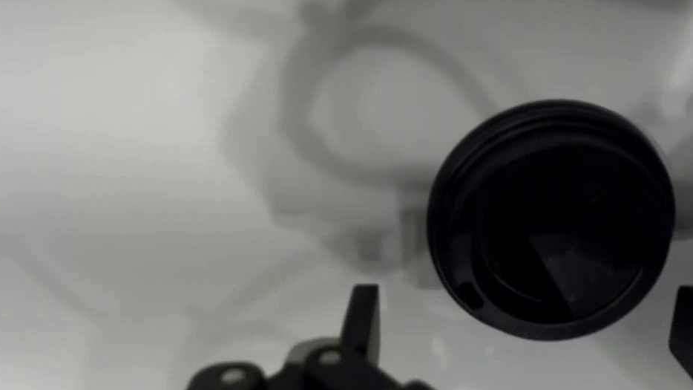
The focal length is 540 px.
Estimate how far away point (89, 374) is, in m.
0.201
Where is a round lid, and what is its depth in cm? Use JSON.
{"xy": [550, 221], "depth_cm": 15.4}
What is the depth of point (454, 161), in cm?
15.1
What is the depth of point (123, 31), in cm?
15.0
